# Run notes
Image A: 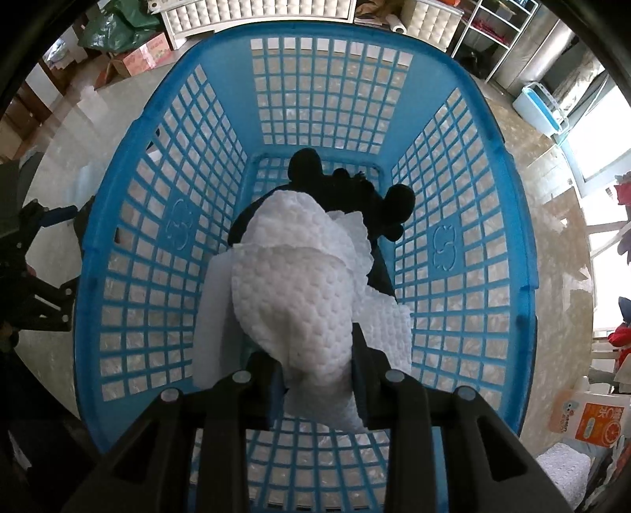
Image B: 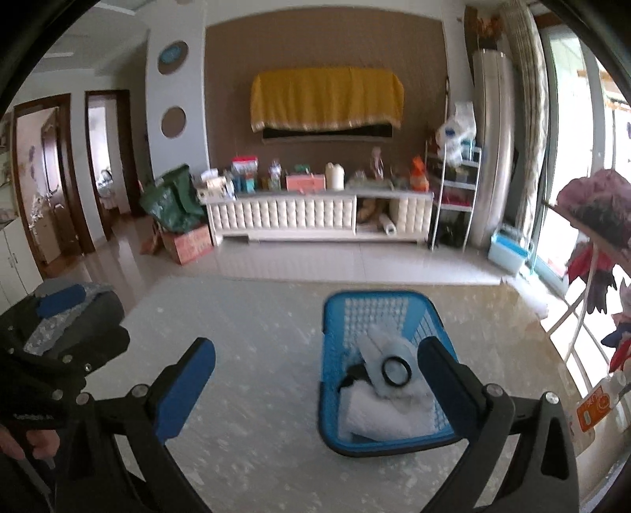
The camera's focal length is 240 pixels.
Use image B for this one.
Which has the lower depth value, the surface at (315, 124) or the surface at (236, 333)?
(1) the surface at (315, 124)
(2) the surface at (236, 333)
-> 2
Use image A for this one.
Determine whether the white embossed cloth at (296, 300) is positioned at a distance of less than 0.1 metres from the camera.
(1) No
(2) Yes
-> 2
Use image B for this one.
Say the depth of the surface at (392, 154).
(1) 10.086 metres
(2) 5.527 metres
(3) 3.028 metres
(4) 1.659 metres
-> 4
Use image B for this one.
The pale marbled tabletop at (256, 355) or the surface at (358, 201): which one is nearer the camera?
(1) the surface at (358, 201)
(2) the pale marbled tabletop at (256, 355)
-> 2
